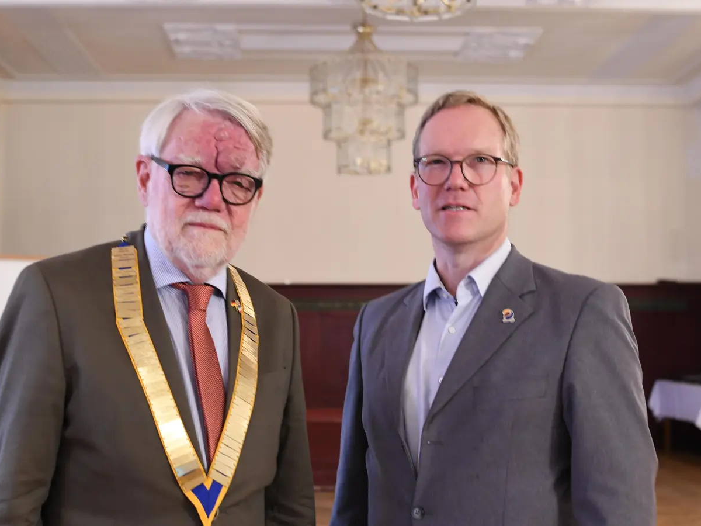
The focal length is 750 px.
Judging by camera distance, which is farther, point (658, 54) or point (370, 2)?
point (658, 54)

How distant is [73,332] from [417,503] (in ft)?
2.60

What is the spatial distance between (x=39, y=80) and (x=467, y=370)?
843cm

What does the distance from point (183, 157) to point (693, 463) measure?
716 centimetres

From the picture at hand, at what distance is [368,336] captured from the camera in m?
1.87

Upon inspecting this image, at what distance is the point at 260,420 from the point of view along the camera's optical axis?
5.53ft

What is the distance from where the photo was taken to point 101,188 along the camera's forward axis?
28.8 feet

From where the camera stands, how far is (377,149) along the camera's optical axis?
250 inches

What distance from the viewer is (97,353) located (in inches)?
60.7

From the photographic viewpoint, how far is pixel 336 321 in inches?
314

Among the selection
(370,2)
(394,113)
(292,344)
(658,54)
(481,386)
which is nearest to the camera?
(481,386)

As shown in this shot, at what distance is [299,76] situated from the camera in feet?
28.2

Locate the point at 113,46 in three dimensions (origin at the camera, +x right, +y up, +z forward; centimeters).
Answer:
(-246, 224, 771)

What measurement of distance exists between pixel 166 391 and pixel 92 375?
15 centimetres

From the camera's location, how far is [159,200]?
167cm

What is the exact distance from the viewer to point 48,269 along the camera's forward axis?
157 centimetres

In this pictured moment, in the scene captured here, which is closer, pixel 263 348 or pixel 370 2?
pixel 263 348

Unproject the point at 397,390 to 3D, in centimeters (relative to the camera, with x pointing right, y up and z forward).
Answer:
(11, -29, 169)

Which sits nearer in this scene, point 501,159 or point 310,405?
point 501,159

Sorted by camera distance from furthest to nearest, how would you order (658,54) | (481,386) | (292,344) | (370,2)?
(658,54) → (370,2) → (292,344) → (481,386)

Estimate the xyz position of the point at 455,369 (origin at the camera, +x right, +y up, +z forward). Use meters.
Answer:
(0.22, -0.22, 1.57)

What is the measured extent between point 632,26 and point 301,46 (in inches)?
127

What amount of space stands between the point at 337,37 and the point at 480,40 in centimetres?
143
